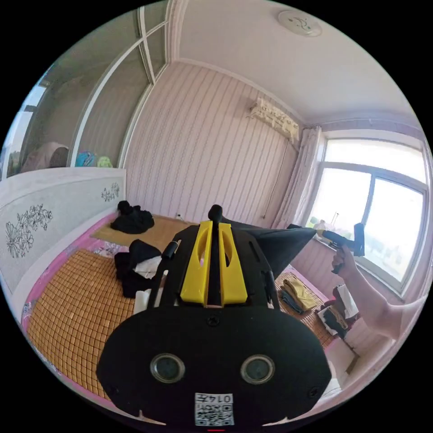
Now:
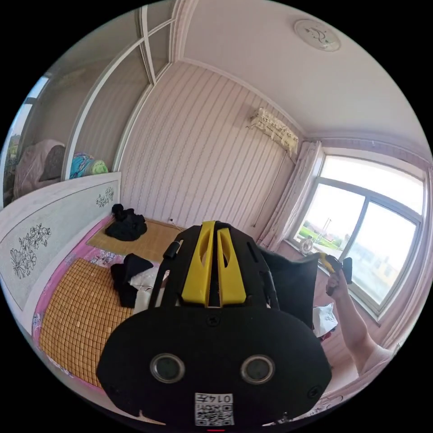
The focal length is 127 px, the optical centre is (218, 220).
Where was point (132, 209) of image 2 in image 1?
[138, 206]
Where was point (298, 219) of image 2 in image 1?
[308, 205]
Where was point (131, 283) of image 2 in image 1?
[136, 270]
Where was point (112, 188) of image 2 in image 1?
[118, 184]
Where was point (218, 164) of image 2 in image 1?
[222, 156]
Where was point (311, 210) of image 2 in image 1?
[320, 195]
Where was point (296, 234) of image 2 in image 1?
[308, 221]
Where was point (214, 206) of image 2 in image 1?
[221, 198]
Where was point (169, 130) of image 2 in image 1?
[171, 126]
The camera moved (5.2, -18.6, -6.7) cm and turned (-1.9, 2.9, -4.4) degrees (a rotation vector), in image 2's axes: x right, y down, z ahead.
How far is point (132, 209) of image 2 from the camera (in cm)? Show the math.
In image 1: (138, 206)
Lens distortion: too large to triangulate
Depth by eye ≈ 157.6 cm
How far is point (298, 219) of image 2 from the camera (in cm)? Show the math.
In image 1: (308, 205)
Lens distortion: too large to triangulate
Depth by eye ≈ 208.1 cm
